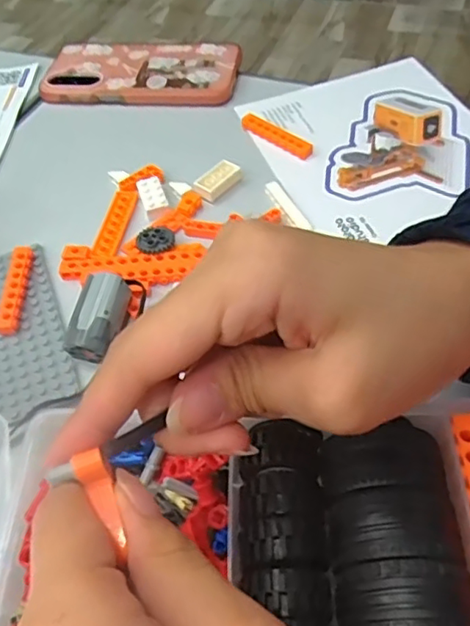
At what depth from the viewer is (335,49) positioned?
164.3 centimetres

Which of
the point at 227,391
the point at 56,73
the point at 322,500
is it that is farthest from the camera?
the point at 56,73

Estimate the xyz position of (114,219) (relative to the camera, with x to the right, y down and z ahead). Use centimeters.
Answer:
(-8.2, -6.4, 39.6)

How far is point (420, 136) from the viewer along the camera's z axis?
0.432 metres

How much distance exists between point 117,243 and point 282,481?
22.4 centimetres

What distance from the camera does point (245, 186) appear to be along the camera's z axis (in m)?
0.416

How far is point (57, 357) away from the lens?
13.05 inches

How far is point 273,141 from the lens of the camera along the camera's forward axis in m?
0.435

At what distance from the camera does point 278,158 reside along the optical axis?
0.425m

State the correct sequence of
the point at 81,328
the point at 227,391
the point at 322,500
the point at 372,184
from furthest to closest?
the point at 372,184 → the point at 81,328 → the point at 322,500 → the point at 227,391

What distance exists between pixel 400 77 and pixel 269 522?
1.303 ft

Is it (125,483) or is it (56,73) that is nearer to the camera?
(125,483)

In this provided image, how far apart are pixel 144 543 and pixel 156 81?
1.376 feet

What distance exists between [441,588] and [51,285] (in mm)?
277

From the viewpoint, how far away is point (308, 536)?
0.197 meters

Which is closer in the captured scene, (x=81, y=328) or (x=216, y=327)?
(x=216, y=327)

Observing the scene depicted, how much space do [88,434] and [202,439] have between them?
35mm

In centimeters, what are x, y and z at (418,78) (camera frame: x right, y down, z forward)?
(14.7, -18.8, 46.7)

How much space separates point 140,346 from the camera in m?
0.162

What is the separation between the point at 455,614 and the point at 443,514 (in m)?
0.030

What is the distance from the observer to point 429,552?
18.1 cm

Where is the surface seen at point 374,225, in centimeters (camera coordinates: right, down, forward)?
(8.9, -5.6, 37.7)

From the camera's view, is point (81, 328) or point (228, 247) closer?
point (228, 247)
